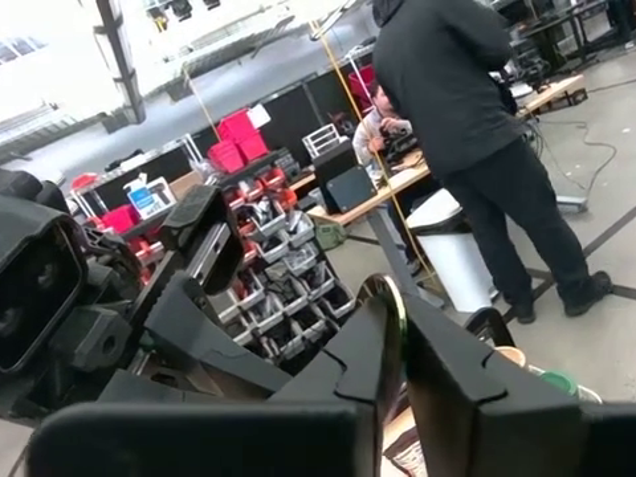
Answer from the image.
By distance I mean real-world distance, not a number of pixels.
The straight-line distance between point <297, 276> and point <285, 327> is 1 foot.
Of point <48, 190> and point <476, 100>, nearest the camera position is point <48, 190>.
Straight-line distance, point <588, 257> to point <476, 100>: 4 feet.
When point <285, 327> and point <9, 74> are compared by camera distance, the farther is point <9, 74>.
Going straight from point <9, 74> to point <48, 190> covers 14 feet.
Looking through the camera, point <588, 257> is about 7 feet away.
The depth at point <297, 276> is 7 feet.
